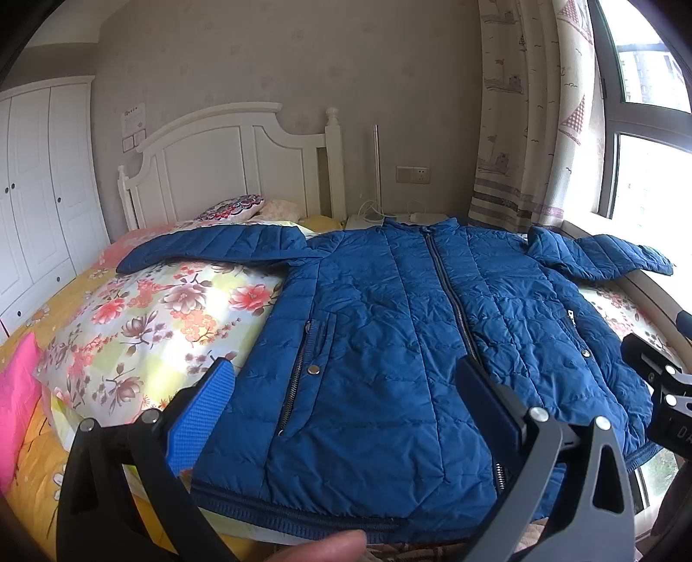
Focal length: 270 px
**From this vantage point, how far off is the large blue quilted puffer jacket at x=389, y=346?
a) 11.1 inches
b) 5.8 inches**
a)

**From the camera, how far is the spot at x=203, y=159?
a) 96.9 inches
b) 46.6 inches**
b)

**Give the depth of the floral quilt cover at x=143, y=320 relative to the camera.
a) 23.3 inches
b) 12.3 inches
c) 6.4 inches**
b)

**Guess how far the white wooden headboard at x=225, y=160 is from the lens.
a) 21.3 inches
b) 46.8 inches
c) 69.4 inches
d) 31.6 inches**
b)

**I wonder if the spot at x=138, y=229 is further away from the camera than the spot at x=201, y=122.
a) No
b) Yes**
b)

